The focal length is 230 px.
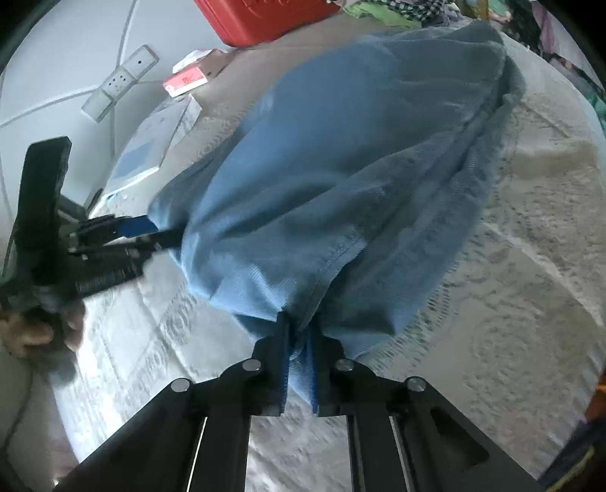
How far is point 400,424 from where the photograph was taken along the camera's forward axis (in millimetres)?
58

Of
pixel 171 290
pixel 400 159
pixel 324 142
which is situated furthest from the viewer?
pixel 171 290

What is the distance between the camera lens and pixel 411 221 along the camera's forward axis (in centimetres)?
13.0

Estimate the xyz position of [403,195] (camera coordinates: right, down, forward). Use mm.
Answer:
(64, -39, 131)

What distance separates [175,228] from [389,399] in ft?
0.63

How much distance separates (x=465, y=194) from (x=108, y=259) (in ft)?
0.81

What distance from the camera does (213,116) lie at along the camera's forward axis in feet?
0.87

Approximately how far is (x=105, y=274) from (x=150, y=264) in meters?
0.11

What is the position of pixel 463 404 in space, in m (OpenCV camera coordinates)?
(0.104, 0.093, 0.099)

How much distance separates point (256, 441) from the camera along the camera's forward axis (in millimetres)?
124

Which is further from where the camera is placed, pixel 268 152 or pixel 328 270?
pixel 268 152

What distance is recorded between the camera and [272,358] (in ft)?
0.28

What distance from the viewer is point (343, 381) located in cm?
7.3

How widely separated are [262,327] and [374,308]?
68mm

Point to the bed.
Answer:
(530, 265)

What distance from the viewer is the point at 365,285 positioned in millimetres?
128

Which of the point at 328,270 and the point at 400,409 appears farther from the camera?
the point at 328,270

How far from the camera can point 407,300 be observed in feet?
0.41
